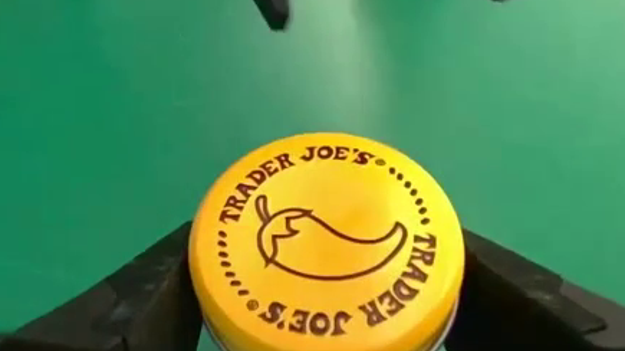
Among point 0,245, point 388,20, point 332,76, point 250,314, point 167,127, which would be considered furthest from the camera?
point 388,20

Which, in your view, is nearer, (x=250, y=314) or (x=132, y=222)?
(x=250, y=314)

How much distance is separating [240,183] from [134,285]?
28mm

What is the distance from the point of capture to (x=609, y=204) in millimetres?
220

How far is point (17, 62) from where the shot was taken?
26.0 cm

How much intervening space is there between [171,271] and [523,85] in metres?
0.238

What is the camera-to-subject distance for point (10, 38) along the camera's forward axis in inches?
10.67

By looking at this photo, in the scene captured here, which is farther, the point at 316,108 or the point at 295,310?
the point at 316,108

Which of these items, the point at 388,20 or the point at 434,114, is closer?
the point at 434,114

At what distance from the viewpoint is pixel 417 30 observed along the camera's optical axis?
11.13 inches

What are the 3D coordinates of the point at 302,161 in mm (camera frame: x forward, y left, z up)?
(93, 2, 3)

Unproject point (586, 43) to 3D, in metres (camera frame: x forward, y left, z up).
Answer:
(0.281, -0.157, 0.076)

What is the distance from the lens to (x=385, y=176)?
91 mm

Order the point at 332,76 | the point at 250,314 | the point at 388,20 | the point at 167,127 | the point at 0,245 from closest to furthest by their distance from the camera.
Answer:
the point at 250,314 < the point at 0,245 < the point at 167,127 < the point at 332,76 < the point at 388,20

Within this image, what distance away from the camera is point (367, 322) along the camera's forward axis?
74mm

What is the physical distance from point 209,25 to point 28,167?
0.134 m

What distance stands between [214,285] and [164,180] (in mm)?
151

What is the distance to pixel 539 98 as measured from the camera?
0.838 ft

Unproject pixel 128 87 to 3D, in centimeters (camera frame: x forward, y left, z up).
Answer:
(25.1, 10.3, 4.9)

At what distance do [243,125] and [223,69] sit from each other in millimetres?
44

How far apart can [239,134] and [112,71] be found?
9.0cm

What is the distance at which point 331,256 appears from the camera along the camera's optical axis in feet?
0.264

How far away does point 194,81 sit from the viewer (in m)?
0.255
